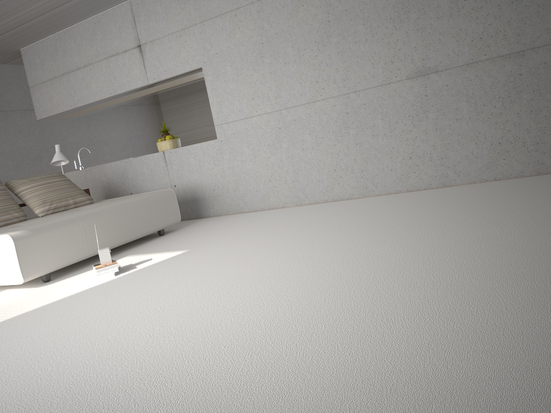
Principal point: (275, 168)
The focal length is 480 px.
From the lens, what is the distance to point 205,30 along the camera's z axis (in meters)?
6.05

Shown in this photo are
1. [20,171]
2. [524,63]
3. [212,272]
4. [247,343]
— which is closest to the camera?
[247,343]

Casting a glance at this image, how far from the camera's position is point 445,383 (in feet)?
4.80

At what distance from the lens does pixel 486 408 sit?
1.30 meters

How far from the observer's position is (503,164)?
4.68m

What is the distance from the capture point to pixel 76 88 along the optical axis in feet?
23.9

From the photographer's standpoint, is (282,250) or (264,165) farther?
(264,165)

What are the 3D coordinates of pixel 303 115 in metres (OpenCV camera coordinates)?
(0.33, -0.62, 5.60)

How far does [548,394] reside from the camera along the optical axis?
1.31 meters

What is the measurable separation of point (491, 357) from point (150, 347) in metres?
1.49

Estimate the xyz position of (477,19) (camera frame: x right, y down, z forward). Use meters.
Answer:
(1.95, -1.44, 4.60)

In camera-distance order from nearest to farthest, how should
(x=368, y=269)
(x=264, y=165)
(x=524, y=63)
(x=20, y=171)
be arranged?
(x=368, y=269), (x=524, y=63), (x=264, y=165), (x=20, y=171)

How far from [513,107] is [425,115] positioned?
818 millimetres

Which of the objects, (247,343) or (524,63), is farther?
(524,63)

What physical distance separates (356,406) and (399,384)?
167mm

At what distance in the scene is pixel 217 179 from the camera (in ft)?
20.7

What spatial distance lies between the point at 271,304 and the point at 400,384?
108 centimetres

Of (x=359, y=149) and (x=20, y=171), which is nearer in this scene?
(x=359, y=149)

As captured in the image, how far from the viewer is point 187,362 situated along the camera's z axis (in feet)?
6.56

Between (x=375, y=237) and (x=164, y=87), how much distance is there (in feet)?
15.5

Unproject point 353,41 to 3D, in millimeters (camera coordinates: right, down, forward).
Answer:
(854, -1390, 5188)

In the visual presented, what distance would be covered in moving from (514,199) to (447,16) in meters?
2.02

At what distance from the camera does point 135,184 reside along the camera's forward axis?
7.02 m
